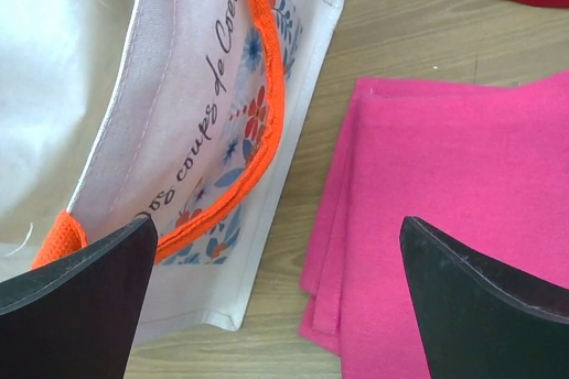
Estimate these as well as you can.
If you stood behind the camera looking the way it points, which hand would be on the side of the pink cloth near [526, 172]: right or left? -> Right.
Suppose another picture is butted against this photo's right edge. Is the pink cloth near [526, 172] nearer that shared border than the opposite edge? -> Yes.
